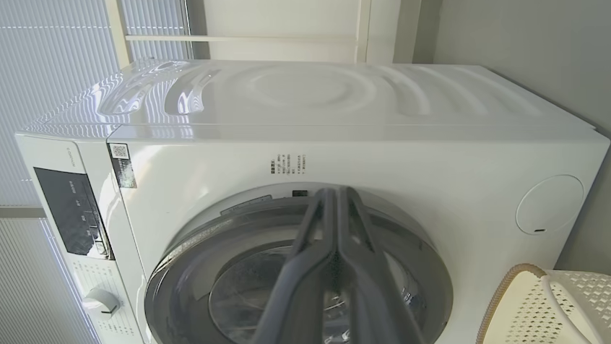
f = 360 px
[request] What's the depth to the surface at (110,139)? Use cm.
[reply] I'd say 42.9 cm.
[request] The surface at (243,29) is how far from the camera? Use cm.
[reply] Estimated at 92.1 cm.
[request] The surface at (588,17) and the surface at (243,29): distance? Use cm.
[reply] About 74.9 cm, straight-line.
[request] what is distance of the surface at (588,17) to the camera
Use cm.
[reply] Depth: 46.6 cm.
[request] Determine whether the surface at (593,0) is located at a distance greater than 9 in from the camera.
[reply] Yes.
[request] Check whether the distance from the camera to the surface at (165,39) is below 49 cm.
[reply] No.
